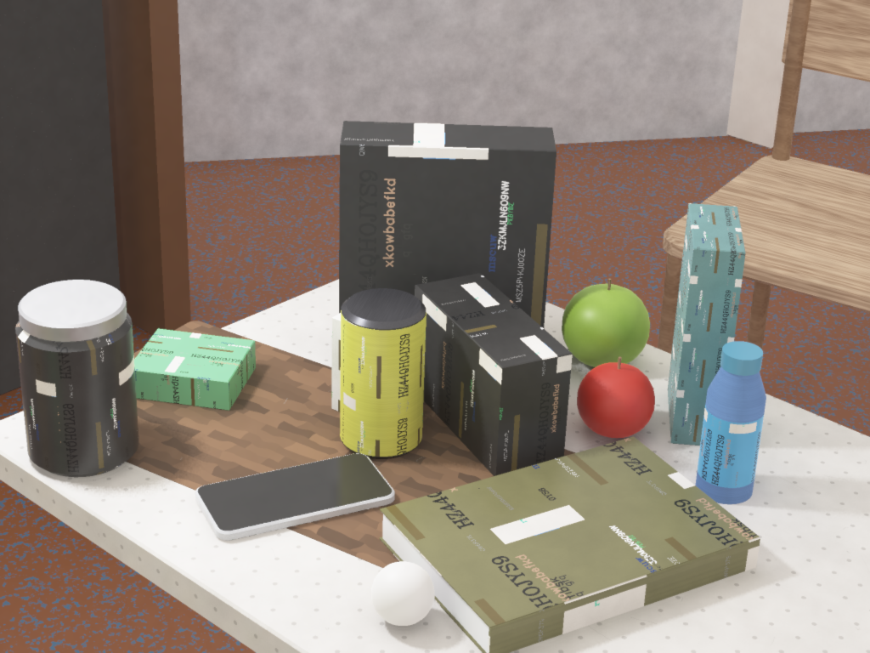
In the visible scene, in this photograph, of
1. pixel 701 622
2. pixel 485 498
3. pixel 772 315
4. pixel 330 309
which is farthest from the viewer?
pixel 772 315

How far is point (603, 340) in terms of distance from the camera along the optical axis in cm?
138.2

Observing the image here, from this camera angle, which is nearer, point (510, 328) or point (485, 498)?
point (485, 498)

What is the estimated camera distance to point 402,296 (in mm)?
1260

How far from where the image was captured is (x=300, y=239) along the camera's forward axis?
10.985ft

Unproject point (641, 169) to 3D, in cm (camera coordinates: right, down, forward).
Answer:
(47.9, -36.5, 375.8)

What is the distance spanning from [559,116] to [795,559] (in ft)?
9.065

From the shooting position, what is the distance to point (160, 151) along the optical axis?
2.761 m

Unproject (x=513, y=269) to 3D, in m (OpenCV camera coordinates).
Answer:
(0.067, -0.049, 1.375)

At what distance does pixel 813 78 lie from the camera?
12.978 feet

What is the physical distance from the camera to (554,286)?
3190 mm

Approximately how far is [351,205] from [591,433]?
275 millimetres

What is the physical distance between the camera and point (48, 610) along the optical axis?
2225mm

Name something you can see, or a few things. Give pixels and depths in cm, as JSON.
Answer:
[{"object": "book", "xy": [567, 543], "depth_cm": 113.7}]

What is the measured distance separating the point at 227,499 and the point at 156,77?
1622 millimetres

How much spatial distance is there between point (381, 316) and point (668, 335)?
1.184 meters

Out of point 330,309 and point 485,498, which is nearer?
point 485,498

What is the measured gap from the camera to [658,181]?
3.696m
